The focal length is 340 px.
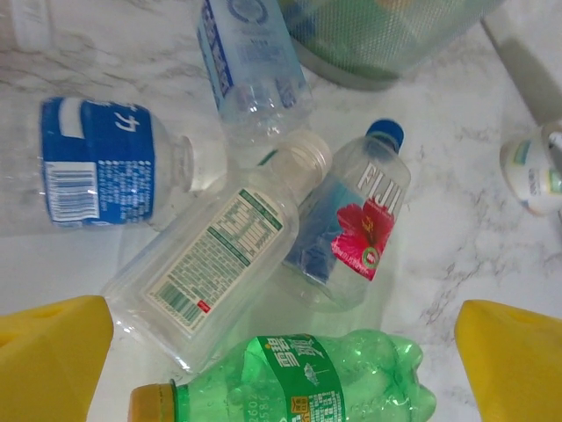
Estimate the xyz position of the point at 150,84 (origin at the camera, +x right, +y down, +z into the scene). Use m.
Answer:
(-0.092, -0.088, 0.242)

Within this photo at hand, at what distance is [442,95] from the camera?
405 millimetres

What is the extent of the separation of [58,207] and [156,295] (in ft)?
0.193

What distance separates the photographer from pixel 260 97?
0.716 ft

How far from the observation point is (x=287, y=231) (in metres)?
0.184

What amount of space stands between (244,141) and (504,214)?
30.7 cm

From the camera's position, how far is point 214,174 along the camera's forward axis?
0.633 feet

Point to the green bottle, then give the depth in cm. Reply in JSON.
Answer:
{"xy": [302, 377], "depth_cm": 16.1}

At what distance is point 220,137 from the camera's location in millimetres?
253

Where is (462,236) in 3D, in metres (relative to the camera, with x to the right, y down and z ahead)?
(0.179, 0.026, 0.336)

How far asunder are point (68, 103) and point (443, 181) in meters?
0.329

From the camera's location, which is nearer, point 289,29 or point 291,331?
point 291,331

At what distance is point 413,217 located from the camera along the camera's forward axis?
0.314m

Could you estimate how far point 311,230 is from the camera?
203mm

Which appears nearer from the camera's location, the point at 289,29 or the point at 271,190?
the point at 271,190

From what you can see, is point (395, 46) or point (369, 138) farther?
point (395, 46)

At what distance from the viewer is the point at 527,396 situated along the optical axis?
7.0 centimetres

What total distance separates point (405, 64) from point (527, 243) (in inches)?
9.62
